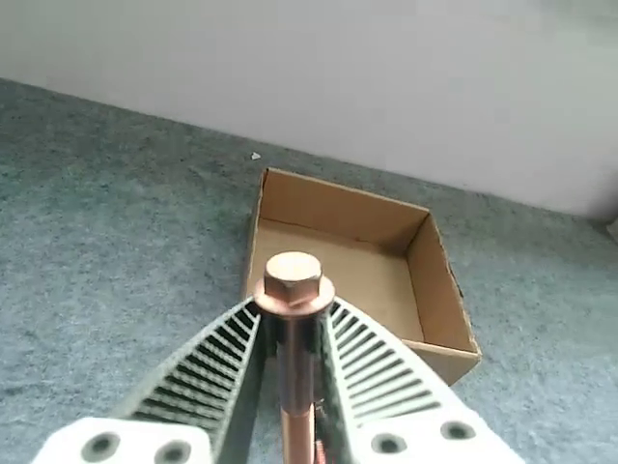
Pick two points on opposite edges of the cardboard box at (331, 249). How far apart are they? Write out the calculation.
Actual size ≈ 18.5 cm
Endpoints: (255, 216), (463, 307)
Size in the image = √((463 - 255)² + (307 - 216)²) = 227 px
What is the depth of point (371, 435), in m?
0.073
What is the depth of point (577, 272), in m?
0.493
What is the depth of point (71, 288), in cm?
28.0
